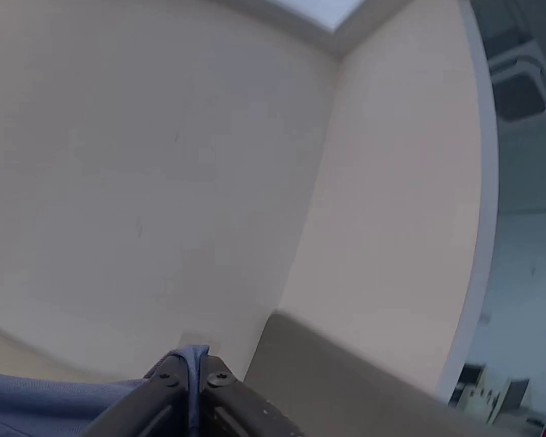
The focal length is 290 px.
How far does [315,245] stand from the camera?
1.20 metres

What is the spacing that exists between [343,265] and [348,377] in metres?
0.41

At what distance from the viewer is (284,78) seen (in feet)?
4.47

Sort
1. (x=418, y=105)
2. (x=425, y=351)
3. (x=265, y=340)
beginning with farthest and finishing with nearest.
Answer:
(x=265, y=340) > (x=418, y=105) > (x=425, y=351)

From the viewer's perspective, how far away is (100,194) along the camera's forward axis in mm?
996

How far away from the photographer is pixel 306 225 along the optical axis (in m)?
1.32

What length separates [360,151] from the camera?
112.4 cm

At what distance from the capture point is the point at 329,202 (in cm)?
121.7

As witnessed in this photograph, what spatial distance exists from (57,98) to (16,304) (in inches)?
36.38

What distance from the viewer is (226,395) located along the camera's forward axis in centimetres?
7.4

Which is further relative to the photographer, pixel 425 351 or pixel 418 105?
pixel 418 105

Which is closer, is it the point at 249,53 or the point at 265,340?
the point at 265,340

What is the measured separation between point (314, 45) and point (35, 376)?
2037 millimetres

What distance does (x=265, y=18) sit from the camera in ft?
4.38

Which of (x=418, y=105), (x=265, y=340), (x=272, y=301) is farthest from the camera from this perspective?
(x=272, y=301)

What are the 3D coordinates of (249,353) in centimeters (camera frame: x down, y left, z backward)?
(60.1, 8.2, -120.2)

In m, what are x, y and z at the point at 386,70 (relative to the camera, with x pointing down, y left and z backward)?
(-0.613, -0.511, -1.089)

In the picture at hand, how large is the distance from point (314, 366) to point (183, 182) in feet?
2.78

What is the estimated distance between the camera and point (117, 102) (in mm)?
1039

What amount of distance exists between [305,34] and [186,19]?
2.088 ft

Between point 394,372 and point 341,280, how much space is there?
1.279 feet

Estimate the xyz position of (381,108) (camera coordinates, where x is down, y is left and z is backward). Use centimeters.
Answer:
(-43.1, -44.7, -107.2)
